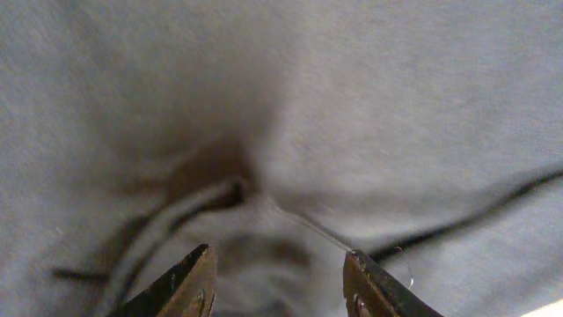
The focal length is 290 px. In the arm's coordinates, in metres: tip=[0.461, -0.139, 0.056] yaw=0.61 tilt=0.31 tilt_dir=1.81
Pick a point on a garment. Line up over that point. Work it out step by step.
Garment: pixel (374, 106)
Spot straight below the gripper: (267, 200)
Error right in the image: about 0.057 m
Error up in the image: about 0.053 m
Image right, in the arm's axes = (cos(yaw), sin(yaw)) = (cos(0.61), sin(0.61)) = (0.820, 0.573)
Image up, in the arm's axes = (-sin(yaw), cos(yaw)) = (-0.573, 0.820)
Move = error right * image right + error up * image up = 0.057 * (0.820, 0.573) + 0.053 * (-0.573, 0.820) = (0.016, 0.076) m
New position = tip + move = (0.461, -0.139) + (0.016, 0.076) = (0.477, -0.063) m
Distance to move = sqrt(0.016^2 + 0.076^2) = 0.078 m
Already lined up (within 0.02 m)? 0.078 >= 0.02, so no
